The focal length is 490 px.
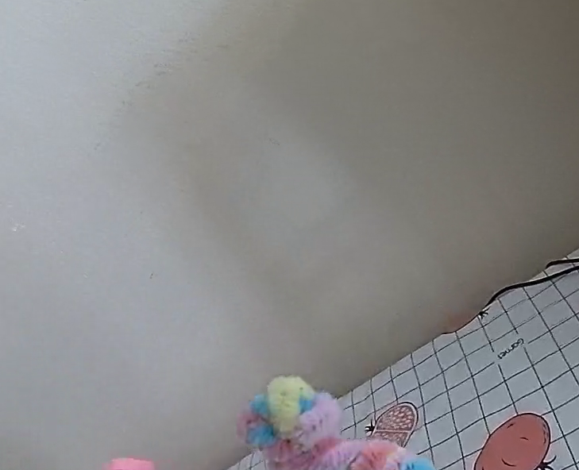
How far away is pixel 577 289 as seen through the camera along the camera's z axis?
0.42 m

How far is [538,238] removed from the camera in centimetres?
49.6

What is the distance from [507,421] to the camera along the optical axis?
1.200 feet

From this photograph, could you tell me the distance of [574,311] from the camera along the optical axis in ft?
1.31

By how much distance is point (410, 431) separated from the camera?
17.70 inches

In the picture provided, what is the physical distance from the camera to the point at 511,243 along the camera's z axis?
0.50 metres
